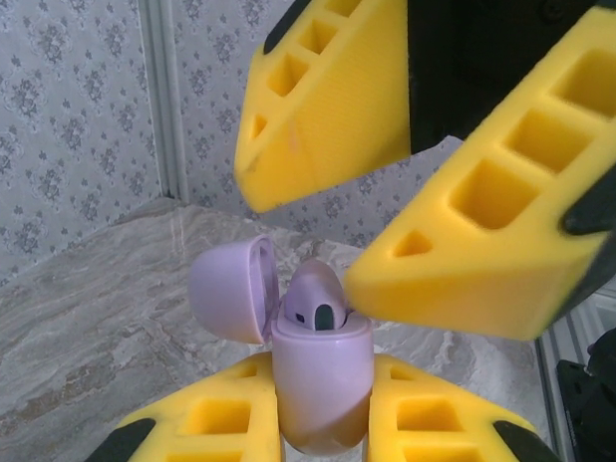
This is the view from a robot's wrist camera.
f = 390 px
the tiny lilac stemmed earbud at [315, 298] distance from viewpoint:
73 mm.
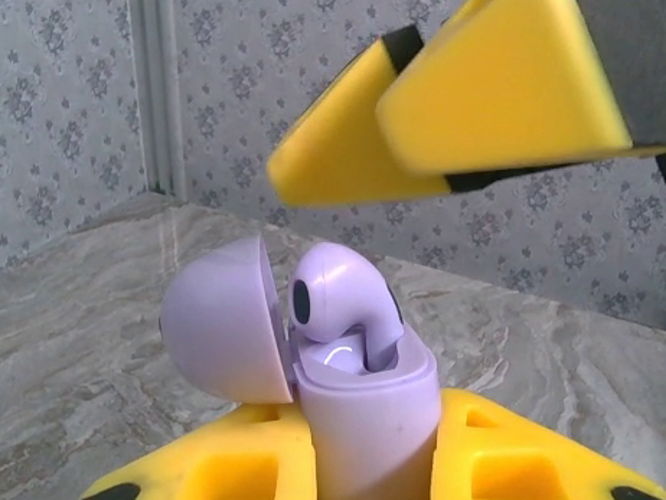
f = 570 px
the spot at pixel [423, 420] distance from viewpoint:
76 mm.
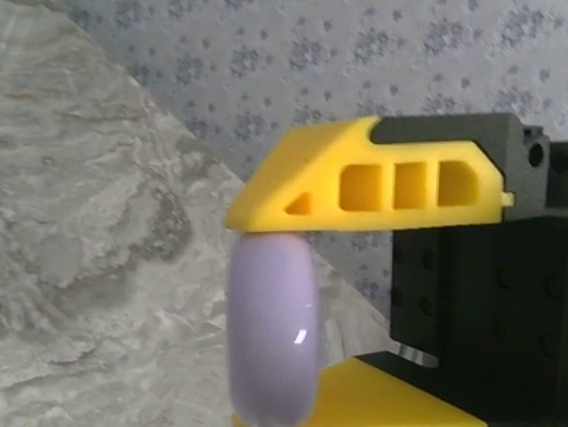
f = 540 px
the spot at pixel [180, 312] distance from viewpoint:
508 mm.
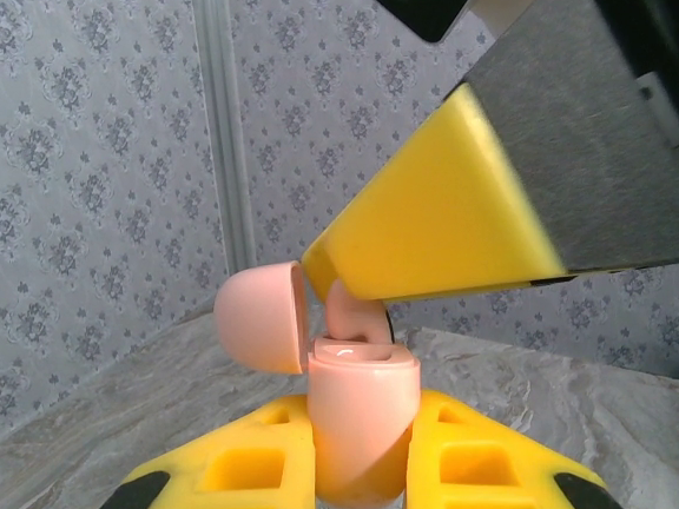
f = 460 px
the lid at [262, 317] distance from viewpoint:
101 mm.
